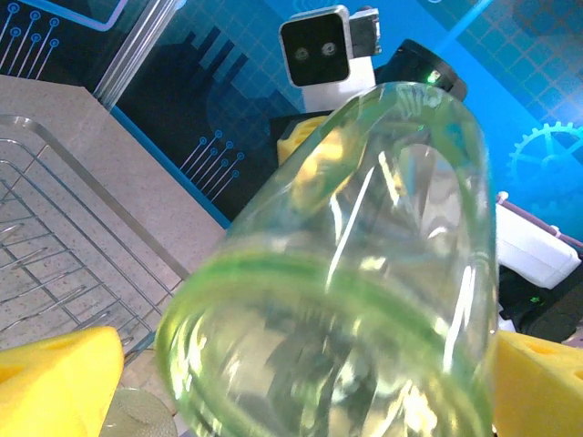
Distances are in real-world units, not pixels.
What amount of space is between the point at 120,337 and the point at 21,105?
463mm

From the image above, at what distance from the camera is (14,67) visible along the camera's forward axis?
2.098ft

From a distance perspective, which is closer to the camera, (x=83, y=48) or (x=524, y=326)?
(x=524, y=326)

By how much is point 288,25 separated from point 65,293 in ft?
1.313

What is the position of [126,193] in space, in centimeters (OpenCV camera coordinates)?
(-30.1, -4.5, 64.3)

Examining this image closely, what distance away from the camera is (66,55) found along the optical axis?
27.88 inches

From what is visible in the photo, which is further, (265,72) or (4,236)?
(265,72)

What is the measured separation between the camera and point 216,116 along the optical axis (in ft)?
2.674

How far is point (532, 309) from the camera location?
16.47 inches

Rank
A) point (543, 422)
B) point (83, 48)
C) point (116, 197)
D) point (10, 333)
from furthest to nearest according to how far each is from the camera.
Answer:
point (83, 48)
point (116, 197)
point (10, 333)
point (543, 422)

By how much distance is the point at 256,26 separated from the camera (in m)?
0.750

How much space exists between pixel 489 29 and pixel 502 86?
106 mm

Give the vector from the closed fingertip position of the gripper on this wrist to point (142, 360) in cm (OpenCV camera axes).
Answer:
(-18.4, 14.0, 33.9)

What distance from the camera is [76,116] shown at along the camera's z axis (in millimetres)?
701

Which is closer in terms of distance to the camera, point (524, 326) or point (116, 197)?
point (524, 326)

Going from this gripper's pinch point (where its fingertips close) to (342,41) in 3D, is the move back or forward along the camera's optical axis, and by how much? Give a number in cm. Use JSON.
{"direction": "forward", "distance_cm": 12.3}

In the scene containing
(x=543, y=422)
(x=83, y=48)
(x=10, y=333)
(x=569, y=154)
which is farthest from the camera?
(x=83, y=48)

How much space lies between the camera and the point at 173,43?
0.801m

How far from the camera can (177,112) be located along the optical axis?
32.94 inches

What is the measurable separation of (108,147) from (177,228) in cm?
22.2

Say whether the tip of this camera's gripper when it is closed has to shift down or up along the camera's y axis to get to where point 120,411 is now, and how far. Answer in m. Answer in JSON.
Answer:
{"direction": "down", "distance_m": 0.114}

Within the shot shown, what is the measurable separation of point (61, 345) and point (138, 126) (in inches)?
35.04

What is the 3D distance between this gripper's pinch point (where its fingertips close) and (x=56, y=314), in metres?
0.414

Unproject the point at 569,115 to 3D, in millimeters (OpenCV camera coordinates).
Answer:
(518, -191, 653)

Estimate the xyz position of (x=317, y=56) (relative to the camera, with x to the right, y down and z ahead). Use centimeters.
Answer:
(1.7, -10.3, 22.5)

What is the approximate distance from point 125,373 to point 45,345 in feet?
1.252

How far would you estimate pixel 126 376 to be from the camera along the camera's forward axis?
400mm
